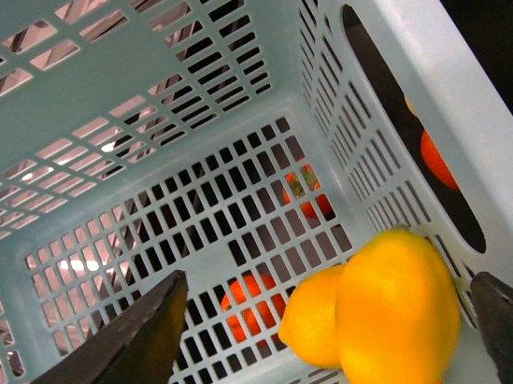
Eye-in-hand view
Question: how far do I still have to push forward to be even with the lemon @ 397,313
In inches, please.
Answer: 2 inches

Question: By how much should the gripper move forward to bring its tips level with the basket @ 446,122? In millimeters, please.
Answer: 34 millimeters

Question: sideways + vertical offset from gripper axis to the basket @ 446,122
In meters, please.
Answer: 0.04 meters right; 0.03 meters up

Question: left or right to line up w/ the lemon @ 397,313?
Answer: Right

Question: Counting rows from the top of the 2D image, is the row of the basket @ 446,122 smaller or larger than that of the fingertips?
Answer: Smaller

